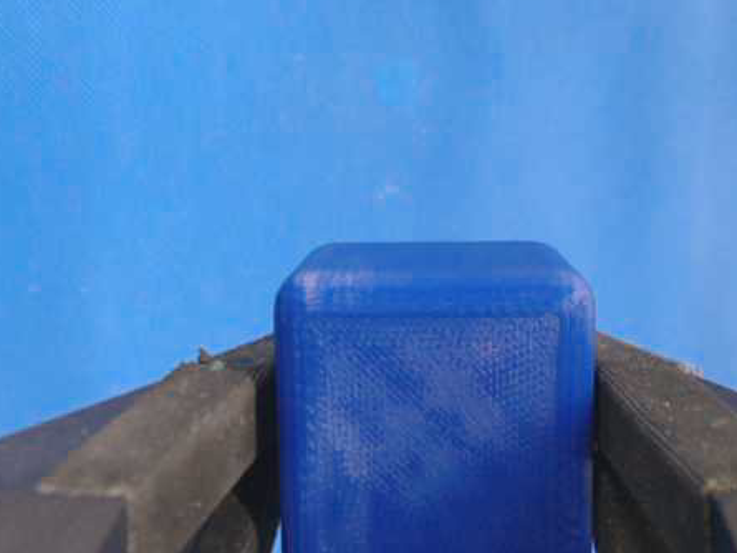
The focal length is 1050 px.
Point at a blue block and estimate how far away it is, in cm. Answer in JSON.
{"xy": [436, 413], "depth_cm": 12.4}
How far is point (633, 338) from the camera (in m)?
0.298
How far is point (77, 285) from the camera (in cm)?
28.3
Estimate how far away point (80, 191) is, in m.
0.279
